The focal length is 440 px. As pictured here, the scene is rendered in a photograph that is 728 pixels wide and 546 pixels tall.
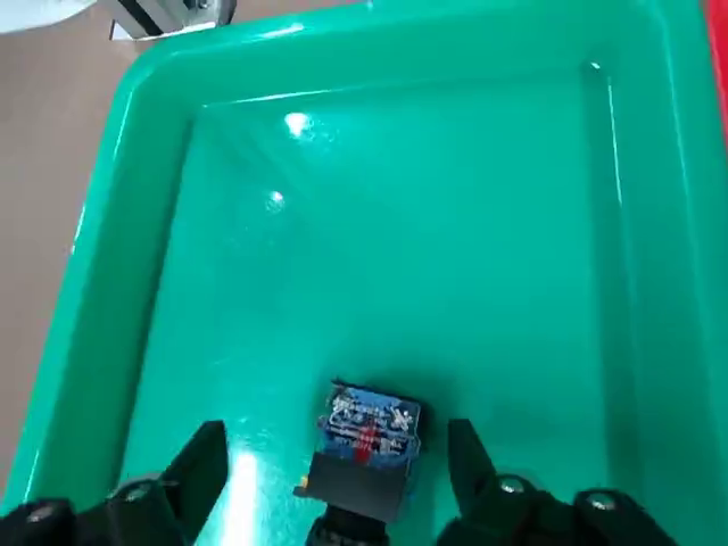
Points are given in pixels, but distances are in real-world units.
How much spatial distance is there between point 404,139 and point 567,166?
0.073 metres

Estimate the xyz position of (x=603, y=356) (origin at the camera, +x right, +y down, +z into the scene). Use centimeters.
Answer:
(8.7, 3.0, 16.1)

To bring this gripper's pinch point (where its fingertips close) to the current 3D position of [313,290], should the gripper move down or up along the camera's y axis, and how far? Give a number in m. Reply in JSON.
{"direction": "up", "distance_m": 0.048}

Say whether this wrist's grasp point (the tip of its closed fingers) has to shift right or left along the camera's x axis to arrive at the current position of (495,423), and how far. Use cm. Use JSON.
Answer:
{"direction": "right", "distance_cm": 5.7}

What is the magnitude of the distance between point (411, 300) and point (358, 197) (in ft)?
0.184

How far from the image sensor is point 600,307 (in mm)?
166

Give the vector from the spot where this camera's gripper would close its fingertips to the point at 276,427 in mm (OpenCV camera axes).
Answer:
(-29, 9, 29)

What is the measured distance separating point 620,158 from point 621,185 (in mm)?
12

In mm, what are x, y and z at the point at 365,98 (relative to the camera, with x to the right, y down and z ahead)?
(0, -89, 221)

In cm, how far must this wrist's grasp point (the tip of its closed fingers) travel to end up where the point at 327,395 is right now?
2.9

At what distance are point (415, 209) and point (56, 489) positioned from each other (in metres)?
0.190

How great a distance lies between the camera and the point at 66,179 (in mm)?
260

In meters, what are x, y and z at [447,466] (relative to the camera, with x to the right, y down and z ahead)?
(0.031, 0.072, 0.164)

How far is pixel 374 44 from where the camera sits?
20.3 centimetres

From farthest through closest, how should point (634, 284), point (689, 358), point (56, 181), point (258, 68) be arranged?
point (56, 181)
point (258, 68)
point (634, 284)
point (689, 358)

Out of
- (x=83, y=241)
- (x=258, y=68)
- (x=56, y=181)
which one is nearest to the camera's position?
(x=83, y=241)

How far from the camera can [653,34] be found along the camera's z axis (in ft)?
0.546

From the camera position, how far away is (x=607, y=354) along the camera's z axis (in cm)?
16.0

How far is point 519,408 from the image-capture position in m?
0.163

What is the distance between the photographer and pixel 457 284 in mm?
183

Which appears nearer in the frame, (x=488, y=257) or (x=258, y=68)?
(x=488, y=257)

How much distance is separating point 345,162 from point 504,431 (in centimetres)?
13.8

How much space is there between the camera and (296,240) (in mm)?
208

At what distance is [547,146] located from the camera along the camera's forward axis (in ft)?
0.623

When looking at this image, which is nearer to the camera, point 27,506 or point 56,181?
point 27,506

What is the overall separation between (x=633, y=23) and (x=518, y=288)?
11.4 centimetres
